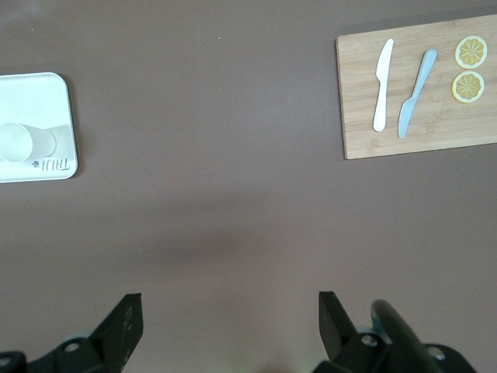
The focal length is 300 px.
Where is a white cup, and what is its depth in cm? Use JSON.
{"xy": [23, 143], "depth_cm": 59.2}
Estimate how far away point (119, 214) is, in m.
0.66
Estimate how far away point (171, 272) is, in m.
0.67
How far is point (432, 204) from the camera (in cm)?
62.0
